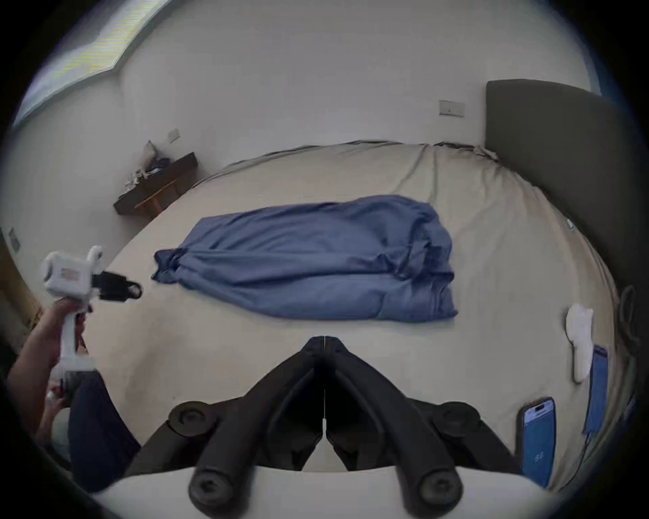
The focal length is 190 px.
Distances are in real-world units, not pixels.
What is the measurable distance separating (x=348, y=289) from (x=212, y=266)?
0.27m

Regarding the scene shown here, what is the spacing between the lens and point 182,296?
302 mm

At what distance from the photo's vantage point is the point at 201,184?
106.3cm

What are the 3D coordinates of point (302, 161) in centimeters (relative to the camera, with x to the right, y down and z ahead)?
(-10.7, -48.6, 86.8)

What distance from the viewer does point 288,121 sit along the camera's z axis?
105.7 cm

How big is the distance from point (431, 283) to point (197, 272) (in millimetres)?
411

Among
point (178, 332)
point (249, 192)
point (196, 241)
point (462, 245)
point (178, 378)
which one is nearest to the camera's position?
point (178, 378)

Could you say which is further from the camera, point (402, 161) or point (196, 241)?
point (402, 161)

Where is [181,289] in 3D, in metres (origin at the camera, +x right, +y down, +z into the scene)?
(-0.290, 0.060, 0.317)

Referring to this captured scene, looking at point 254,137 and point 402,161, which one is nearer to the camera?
point 402,161

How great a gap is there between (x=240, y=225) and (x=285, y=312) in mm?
301

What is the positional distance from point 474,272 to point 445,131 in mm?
1167

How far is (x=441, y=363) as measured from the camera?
16.4 centimetres

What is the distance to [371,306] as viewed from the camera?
0.733 feet

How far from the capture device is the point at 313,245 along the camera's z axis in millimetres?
335

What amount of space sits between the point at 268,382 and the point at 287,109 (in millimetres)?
1411

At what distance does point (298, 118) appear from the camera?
103.2 cm

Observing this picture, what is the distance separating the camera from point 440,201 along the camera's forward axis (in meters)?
0.40

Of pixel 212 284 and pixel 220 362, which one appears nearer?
pixel 220 362

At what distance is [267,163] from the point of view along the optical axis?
101.4 centimetres

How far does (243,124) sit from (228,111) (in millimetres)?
175

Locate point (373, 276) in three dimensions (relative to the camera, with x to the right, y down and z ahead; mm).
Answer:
(67, 23, 256)

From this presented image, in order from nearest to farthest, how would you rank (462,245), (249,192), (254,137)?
(462,245) < (249,192) < (254,137)
